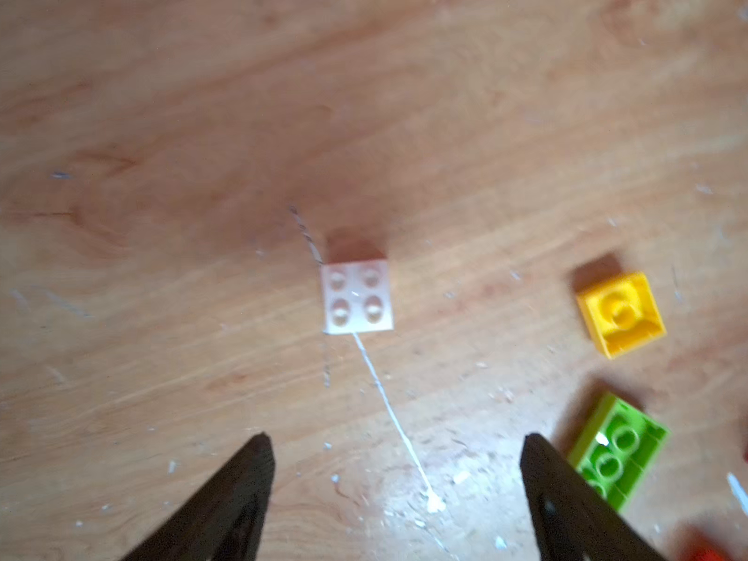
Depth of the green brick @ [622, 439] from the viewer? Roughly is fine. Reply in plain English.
It's 7 inches away.
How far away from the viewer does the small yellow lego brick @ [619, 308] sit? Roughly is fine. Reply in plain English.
Looks like 6 inches.
